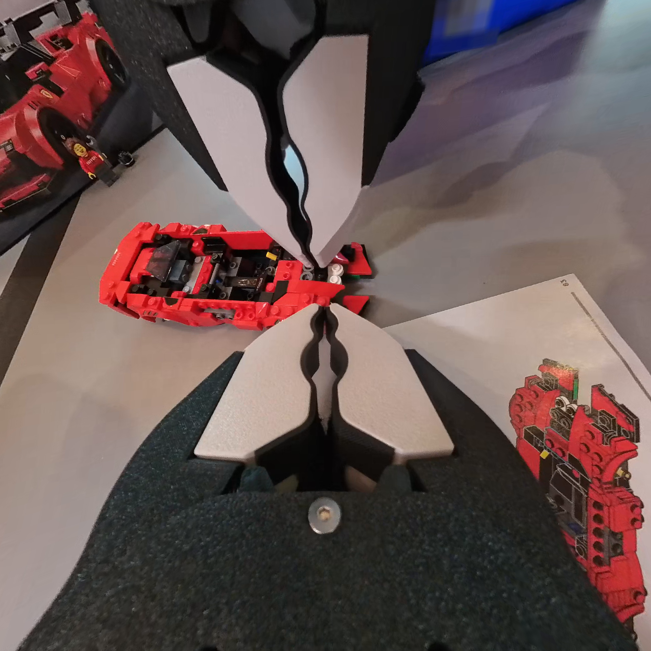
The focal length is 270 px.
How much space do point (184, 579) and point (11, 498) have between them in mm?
218

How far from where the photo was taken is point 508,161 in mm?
184

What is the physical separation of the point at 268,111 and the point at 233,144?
0.056ft

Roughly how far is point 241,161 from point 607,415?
18.5 centimetres

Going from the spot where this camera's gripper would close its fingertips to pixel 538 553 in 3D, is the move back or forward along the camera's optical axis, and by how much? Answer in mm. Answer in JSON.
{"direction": "back", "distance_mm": 97}

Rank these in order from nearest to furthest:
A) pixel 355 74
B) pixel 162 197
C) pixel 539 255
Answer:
pixel 355 74
pixel 539 255
pixel 162 197

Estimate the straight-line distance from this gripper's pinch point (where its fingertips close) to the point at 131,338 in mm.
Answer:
149

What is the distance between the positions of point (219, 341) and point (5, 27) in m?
0.293

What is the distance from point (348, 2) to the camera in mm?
68

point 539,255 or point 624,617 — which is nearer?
point 624,617

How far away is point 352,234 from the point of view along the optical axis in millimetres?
190

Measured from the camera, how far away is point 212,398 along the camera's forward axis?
0.079m

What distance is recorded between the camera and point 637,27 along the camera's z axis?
207 millimetres

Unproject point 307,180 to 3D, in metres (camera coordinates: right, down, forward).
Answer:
(-0.007, -0.056, 0.106)

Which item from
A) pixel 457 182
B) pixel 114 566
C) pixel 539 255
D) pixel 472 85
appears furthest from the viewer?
pixel 472 85

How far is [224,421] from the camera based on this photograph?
0.072 metres

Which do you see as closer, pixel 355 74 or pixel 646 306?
pixel 355 74

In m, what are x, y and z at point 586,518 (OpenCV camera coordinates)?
(0.102, 0.076, 0.107)

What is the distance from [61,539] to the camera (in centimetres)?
14.9

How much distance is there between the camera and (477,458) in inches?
2.46

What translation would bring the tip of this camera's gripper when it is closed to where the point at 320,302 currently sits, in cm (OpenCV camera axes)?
(-0.2, -0.4, 0.4)

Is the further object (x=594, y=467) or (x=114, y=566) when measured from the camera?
(x=594, y=467)

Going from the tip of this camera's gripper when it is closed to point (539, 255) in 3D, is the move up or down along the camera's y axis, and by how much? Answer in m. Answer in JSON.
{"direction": "up", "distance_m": 0.031}

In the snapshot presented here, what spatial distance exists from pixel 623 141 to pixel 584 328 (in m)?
0.136

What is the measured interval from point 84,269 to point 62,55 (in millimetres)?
179

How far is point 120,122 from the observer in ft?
0.911

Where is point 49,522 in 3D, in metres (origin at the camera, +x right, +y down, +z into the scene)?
(-0.156, 0.111, 0.154)
